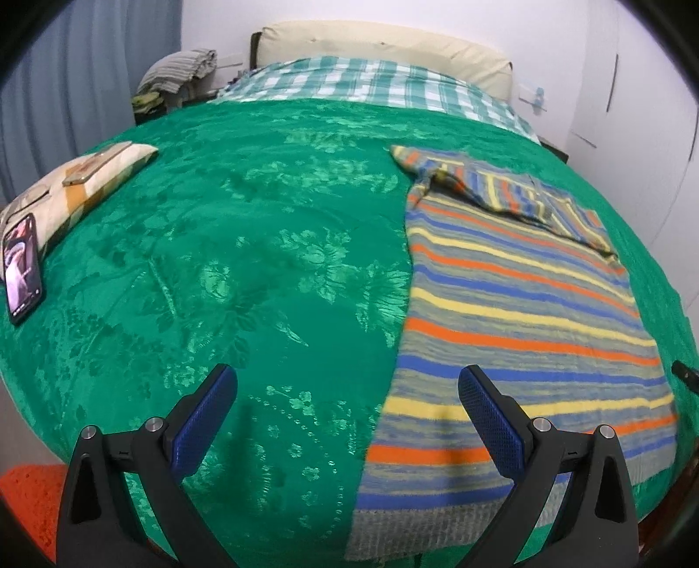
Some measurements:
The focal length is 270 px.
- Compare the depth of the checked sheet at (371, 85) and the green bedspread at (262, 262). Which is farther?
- The checked sheet.
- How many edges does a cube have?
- 12 edges
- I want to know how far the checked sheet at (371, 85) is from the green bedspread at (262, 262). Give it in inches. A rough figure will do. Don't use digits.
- Forty-nine inches.
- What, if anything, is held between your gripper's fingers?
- Nothing
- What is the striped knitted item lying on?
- It is lying on the green cover spread over the bed.
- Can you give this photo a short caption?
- Striped knitwear laid out on a bed
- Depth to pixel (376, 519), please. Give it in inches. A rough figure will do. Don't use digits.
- Four inches.
